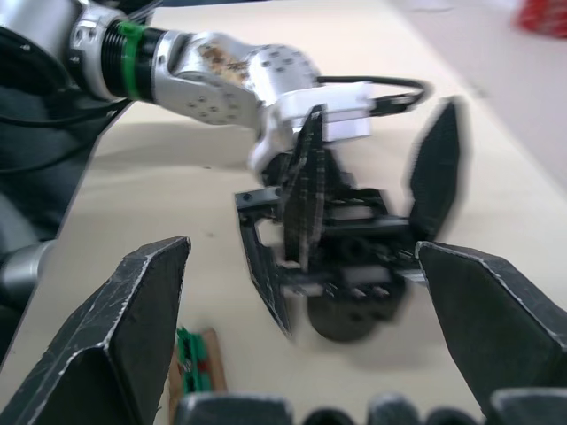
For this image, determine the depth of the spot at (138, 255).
78 millimetres.
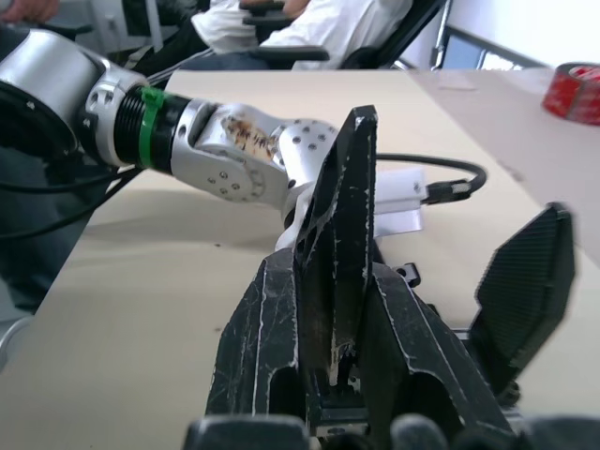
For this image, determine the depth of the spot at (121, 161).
258 millimetres.
